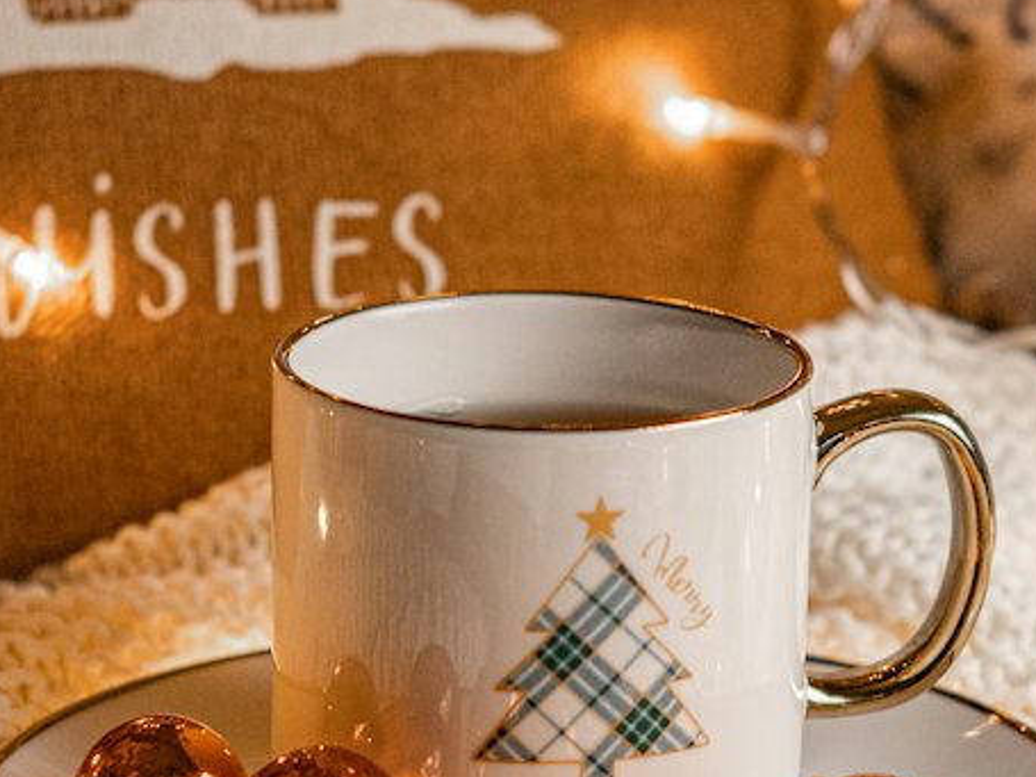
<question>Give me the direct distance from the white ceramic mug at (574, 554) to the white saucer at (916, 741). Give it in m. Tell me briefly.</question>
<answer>I get 0.105m.</answer>
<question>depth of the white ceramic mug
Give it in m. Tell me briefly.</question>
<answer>Estimated at 0.624m.</answer>
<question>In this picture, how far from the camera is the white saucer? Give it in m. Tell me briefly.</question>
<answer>Depth: 0.705m.</answer>
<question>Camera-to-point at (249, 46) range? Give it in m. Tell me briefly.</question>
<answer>About 0.767m.</answer>
